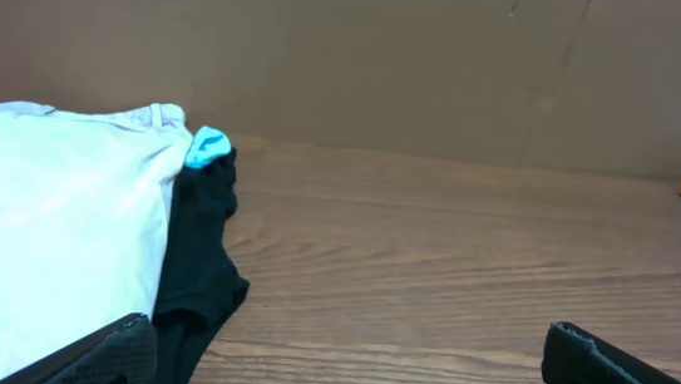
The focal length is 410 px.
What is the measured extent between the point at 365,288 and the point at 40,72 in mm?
526

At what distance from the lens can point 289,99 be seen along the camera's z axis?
1.921ft

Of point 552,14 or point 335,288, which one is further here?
point 552,14

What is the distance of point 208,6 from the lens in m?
0.514

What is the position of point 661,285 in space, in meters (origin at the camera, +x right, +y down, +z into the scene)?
(0.345, 0.101, 0.422)

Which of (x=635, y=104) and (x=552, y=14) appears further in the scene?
(x=635, y=104)

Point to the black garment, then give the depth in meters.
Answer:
[201, 267], 0.328 meters

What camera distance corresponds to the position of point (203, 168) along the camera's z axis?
0.453 metres

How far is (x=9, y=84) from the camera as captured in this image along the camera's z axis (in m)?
0.563

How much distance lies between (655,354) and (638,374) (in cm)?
36.3

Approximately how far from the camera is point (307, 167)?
0.548 metres

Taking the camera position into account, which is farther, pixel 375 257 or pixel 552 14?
pixel 552 14

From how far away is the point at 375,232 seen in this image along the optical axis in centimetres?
43.9

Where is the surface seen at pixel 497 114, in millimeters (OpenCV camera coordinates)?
(238, -117, 609)

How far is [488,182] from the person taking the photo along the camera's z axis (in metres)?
0.585

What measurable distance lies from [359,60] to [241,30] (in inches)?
6.27

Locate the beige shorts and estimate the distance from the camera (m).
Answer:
(50, 217), 0.305 m

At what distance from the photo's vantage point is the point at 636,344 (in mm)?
342

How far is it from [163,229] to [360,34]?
358 millimetres
